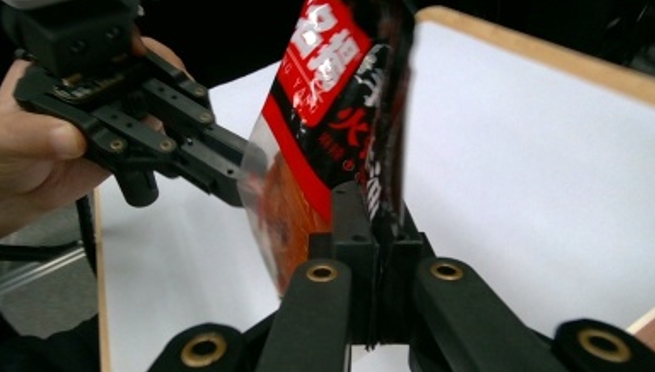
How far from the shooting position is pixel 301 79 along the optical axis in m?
0.12

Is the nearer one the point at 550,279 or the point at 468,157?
the point at 550,279

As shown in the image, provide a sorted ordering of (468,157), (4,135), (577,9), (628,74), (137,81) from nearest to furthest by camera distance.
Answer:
1. (4,135)
2. (137,81)
3. (468,157)
4. (628,74)
5. (577,9)

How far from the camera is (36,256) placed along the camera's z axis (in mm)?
1273

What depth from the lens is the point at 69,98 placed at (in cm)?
18.4

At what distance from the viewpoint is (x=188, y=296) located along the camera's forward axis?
0.951 ft

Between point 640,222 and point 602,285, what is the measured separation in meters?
0.07

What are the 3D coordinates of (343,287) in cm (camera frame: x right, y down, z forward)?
(0.3, 1.8, 6.6)

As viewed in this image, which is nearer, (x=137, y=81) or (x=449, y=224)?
(x=137, y=81)

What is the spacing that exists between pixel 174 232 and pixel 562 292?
1.021 ft

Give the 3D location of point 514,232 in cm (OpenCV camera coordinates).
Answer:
(14.0, 3.5, 27.5)

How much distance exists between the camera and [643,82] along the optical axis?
38.6cm

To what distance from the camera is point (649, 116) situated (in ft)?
1.09

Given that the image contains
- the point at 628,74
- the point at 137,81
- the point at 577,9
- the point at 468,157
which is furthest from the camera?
the point at 577,9

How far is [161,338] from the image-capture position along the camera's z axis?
0.882 feet

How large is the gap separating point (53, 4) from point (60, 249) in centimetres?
144.3

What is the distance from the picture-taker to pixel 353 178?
11.2cm

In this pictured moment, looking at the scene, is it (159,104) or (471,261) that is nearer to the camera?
(159,104)

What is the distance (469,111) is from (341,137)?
321 mm

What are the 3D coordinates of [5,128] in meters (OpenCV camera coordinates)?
(-0.155, -0.028, 0.179)

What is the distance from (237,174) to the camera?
0.578 feet

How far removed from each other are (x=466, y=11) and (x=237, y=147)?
1486 millimetres

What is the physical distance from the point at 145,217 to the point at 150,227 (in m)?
0.02
